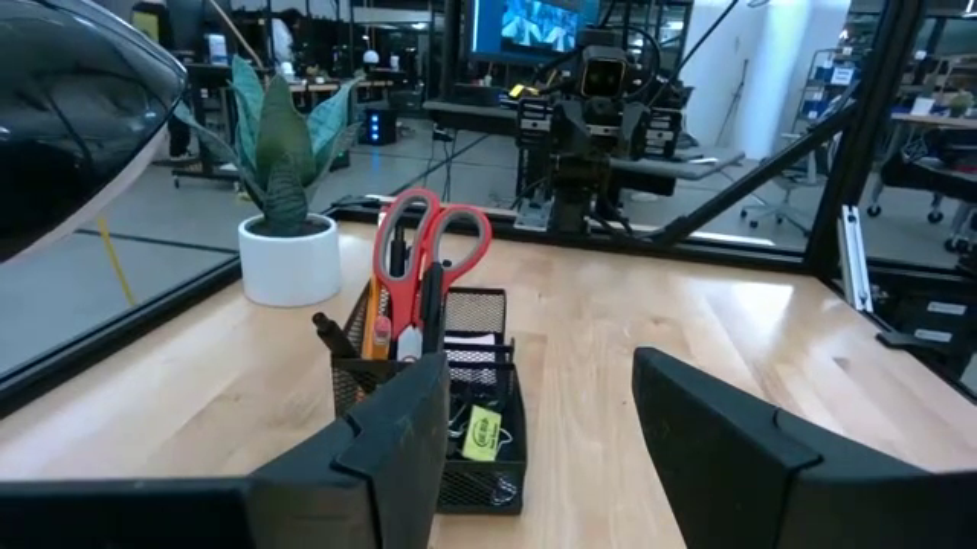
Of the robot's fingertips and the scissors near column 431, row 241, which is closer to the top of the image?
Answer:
the scissors near column 431, row 241
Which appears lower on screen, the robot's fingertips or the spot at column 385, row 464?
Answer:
the spot at column 385, row 464
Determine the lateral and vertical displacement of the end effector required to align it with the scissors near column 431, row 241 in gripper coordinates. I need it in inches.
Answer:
1.9 inches to the left, 1.1 inches down
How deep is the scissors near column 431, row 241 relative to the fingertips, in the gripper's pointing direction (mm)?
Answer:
202 millimeters
